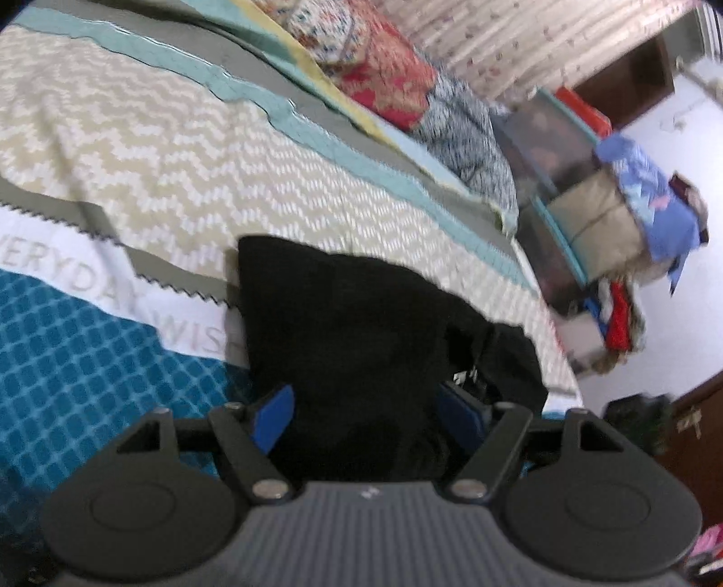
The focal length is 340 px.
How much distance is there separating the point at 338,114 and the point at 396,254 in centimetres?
33.6

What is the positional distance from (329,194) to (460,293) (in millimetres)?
230

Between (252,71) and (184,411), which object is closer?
(184,411)

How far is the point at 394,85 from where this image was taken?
63.0cm

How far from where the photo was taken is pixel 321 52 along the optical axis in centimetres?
50.9

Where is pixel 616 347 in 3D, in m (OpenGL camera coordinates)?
(0.729, -0.109, -0.802)

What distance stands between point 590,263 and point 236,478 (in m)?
1.11

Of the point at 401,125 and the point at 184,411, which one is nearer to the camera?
the point at 184,411

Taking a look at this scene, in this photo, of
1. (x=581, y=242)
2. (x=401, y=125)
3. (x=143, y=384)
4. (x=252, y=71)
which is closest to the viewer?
(x=143, y=384)

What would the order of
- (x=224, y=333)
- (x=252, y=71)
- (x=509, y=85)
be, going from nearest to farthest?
(x=224, y=333), (x=252, y=71), (x=509, y=85)

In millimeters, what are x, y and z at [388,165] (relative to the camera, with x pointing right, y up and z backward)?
(32, 255, -557)

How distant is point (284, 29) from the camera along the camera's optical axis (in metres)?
0.45

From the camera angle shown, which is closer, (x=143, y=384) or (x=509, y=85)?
(x=143, y=384)

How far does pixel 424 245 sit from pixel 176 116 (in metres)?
0.36

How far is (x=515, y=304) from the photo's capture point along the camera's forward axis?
0.66 m

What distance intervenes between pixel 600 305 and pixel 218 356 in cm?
102.6

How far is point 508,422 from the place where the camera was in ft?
0.28

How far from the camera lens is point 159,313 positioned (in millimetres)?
162

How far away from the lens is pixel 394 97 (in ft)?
2.13

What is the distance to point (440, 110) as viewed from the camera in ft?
2.42

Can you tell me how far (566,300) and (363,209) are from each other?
33.41 inches

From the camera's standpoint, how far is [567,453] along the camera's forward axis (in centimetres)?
6.6

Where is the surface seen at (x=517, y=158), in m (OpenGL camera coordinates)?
(0.591, 0.610, -1.169)
